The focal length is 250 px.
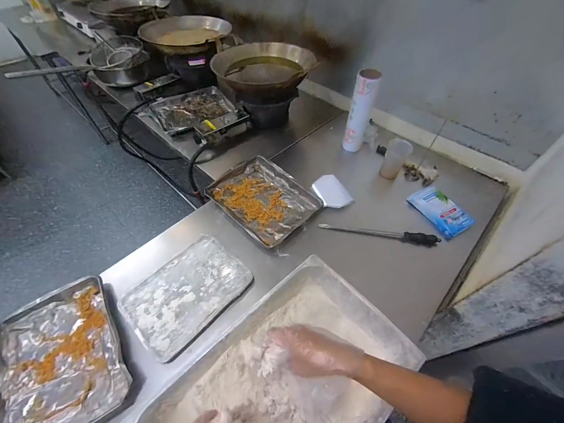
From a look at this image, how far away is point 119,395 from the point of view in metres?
0.59

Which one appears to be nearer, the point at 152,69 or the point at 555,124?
the point at 555,124

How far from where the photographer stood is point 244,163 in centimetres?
104.3

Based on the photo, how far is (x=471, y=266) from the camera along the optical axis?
30.55 inches

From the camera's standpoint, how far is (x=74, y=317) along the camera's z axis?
0.70 meters

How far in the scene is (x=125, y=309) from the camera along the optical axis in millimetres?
694

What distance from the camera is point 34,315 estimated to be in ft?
2.34

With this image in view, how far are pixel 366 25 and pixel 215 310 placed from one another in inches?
53.55

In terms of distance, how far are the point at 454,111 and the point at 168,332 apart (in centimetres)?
126.8

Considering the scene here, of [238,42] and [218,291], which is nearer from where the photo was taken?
[218,291]

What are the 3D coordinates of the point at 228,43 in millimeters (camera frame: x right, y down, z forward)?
(-259, -806, 1222)

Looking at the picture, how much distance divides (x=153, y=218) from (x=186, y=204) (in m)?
0.26

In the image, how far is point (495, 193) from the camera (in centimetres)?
102.5

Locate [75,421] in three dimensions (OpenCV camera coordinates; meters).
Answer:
(-0.455, 0.463, 0.554)

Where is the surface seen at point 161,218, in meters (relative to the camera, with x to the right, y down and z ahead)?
(-0.949, 0.059, 1.986)

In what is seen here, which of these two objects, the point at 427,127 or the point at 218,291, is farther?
the point at 427,127

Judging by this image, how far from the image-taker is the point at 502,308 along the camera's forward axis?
0.56 m

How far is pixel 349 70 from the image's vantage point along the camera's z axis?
1342mm

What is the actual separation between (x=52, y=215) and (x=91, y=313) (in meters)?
1.86

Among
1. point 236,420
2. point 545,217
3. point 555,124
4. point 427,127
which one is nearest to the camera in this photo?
point 236,420

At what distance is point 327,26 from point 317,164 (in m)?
0.71

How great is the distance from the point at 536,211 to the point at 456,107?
1.792ft

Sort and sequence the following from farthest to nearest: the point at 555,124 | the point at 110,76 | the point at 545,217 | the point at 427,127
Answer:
the point at 110,76 > the point at 427,127 > the point at 555,124 > the point at 545,217
